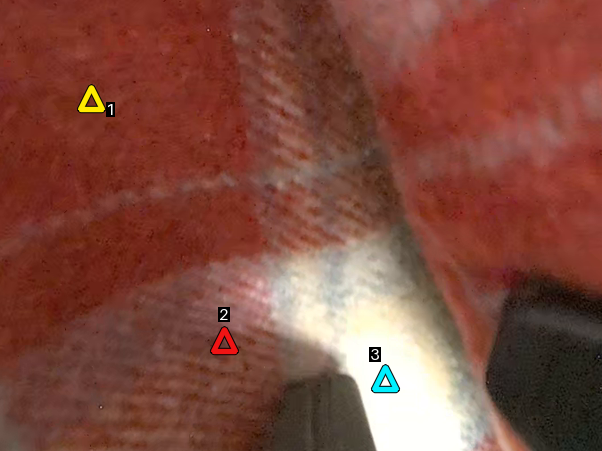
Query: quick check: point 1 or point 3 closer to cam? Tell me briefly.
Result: Point 1 is closer.
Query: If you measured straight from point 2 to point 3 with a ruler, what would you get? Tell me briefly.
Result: 31mm or so.
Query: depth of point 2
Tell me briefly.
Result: I'd estimate 85mm.
